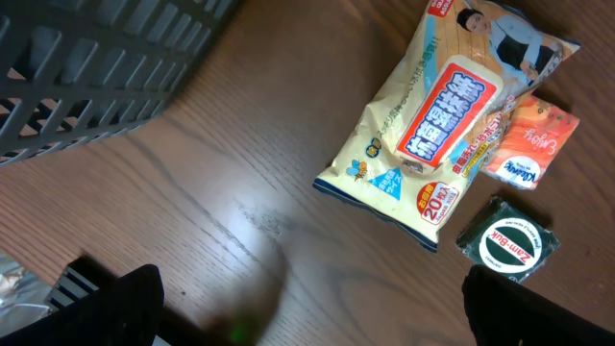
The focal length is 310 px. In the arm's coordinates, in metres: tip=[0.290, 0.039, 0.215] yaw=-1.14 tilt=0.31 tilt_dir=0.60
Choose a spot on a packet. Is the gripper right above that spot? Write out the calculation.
Packet: pixel (543, 125)
Going straight down, the gripper lands at: (319, 178)
Error right in the image ≈ 0.191 m
Error up in the image ≈ 0.051 m
Image right, in the arm's axes = (cos(yaw), sin(yaw)) = (cos(-1.14), sin(-1.14)) = (0.418, -0.909)
Image up, in the arm's axes = (-sin(yaw), cos(yaw)) = (0.909, 0.418)
Move = error right × image right + error up × image up = 0.191 × (0.418, -0.909) + 0.051 × (0.909, 0.418) = (0.126, -0.152) m
New position = tip + move = (0.290, 0.039) + (0.126, -0.152) = (0.416, -0.113) m
Length of the move = √(0.126² + (-0.152)²) = 0.197 m
Lined up (within 0.02 m)? 0.197 ≥ 0.02, so no
